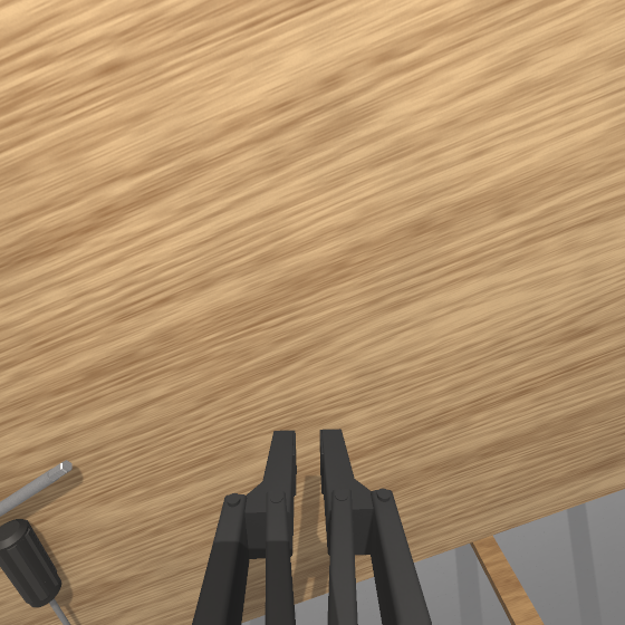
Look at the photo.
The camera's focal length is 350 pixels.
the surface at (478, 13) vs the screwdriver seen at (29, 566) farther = The screwdriver seen at (29, 566).
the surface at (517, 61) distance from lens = 139 mm.
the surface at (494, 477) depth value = 261 mm.
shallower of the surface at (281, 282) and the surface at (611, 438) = The surface at (281, 282).
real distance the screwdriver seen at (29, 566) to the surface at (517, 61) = 371 mm.
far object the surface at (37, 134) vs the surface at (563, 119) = The surface at (563, 119).
